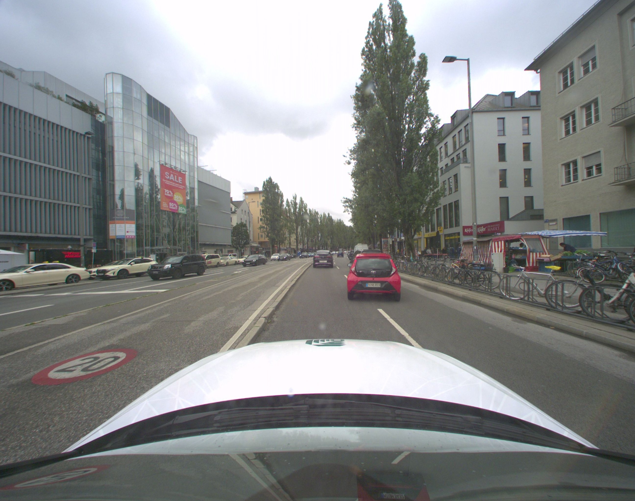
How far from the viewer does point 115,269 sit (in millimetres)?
18022

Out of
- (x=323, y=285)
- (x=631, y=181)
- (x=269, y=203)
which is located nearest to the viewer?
(x=323, y=285)

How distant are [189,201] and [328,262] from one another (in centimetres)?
3185

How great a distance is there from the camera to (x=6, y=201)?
80.9 feet

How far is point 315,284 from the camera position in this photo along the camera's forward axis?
35.8 feet

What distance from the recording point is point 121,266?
1843 centimetres

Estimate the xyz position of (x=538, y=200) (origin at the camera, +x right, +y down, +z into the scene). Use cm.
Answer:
(2787, -618, 3059)

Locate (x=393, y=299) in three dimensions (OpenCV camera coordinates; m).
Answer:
(2.20, 1.52, 7.28)

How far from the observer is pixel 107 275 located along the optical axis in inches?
696

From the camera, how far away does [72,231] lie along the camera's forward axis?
96.6 feet

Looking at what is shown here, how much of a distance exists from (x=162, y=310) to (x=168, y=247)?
32772 millimetres

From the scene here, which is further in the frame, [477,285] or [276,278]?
[276,278]

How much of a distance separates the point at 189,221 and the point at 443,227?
41290 mm

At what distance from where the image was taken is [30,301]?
9.26 m

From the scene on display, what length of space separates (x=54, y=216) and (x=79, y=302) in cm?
3129

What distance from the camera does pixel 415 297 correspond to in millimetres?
7571

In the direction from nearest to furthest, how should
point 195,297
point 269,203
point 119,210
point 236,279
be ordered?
point 195,297 < point 236,279 < point 119,210 < point 269,203

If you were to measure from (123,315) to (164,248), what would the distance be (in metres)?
32.7

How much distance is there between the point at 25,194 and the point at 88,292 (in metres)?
27.1

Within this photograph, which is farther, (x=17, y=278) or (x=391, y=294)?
(x=17, y=278)

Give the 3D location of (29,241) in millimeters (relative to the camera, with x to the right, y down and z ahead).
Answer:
(-32325, -828, 26218)

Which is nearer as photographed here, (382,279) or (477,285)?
(382,279)

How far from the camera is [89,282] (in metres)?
15.7
